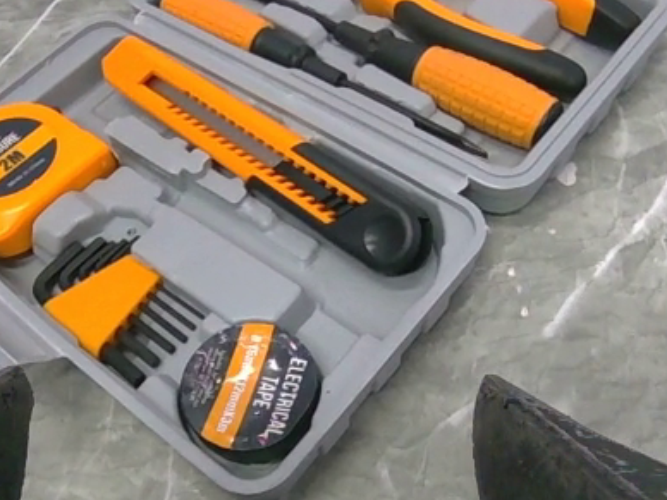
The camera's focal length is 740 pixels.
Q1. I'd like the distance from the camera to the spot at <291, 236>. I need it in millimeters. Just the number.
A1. 266

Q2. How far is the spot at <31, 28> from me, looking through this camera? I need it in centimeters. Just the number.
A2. 36.3

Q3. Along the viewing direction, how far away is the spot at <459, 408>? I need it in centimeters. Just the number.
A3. 23.3

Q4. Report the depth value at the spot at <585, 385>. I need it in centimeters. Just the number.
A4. 23.4

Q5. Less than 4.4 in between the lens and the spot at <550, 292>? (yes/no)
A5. No.

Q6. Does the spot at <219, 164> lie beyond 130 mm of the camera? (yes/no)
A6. Yes.

